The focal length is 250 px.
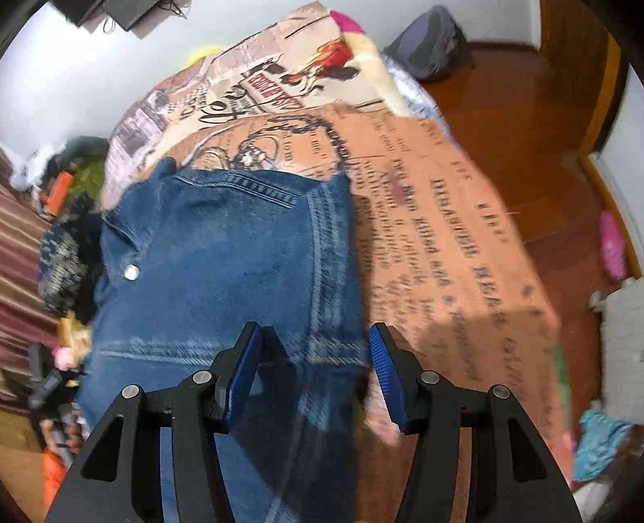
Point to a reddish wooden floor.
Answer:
(525, 120)

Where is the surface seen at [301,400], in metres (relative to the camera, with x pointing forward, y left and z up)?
(0.100, 0.009, -0.062)

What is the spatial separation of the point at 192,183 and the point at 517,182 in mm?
924

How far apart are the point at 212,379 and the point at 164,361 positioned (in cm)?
8.8

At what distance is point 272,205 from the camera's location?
16.1 centimetres

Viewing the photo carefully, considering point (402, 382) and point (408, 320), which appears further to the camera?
point (408, 320)

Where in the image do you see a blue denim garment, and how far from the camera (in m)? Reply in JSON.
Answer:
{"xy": [223, 258], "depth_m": 0.156}

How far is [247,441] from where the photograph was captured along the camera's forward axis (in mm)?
93

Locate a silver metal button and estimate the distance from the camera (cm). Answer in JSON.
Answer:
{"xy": [131, 271], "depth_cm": 21.9}

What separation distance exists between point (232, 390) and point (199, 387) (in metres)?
0.01

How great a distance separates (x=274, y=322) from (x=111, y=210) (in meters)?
0.26

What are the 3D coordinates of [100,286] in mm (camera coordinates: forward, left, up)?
(270, 334, -36)

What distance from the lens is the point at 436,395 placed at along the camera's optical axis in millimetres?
64

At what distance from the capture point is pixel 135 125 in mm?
476

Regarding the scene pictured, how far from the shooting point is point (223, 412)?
6.0 cm

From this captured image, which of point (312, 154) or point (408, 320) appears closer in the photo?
point (408, 320)

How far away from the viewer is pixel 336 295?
121 mm

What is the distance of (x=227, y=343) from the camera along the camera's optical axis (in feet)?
0.40

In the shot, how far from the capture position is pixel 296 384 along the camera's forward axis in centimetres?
10.3

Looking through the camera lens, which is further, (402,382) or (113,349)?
(113,349)
